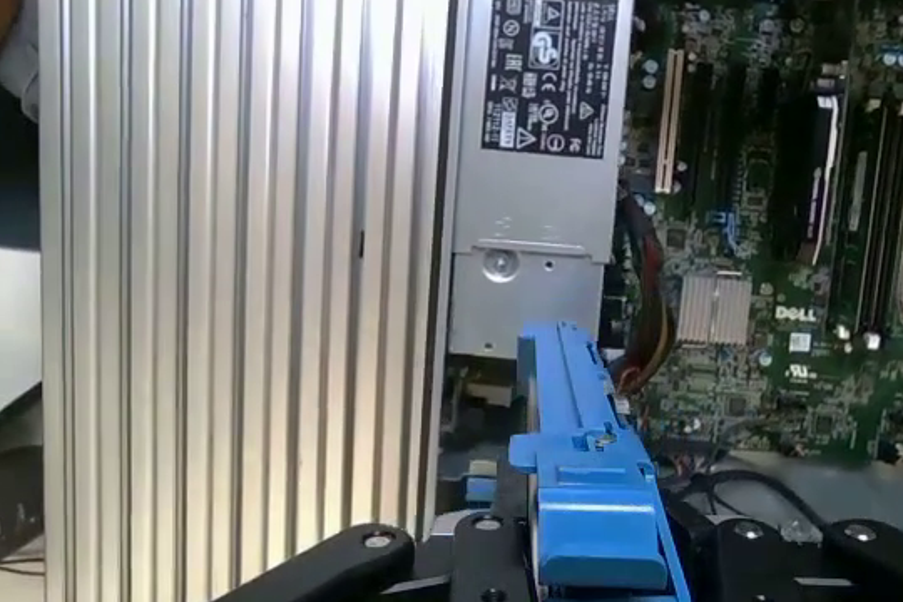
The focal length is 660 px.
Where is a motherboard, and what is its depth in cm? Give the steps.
Pixel: (851, 211)
Endpoints: (839, 4), (839, 459)
Size in pixels = 459 - 4 = 455 px
Actual size ~ 28.3 cm
Depth = focal length * actual size / size in pixels = 660 * 28.3 / 455 = 41.1 cm
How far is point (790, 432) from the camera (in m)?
0.430
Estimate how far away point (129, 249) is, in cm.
45.2
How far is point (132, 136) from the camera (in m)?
0.440
